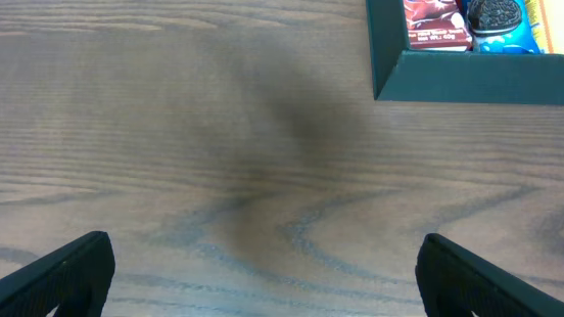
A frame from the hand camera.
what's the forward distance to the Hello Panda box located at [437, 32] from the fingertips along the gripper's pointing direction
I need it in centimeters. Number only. 22.3
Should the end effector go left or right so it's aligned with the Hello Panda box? right
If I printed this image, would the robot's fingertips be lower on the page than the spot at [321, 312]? no
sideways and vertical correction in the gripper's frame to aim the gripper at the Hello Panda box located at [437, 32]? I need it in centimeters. 15.1 to the right and 2.5 up
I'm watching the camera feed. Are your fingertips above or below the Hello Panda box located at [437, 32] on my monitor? below
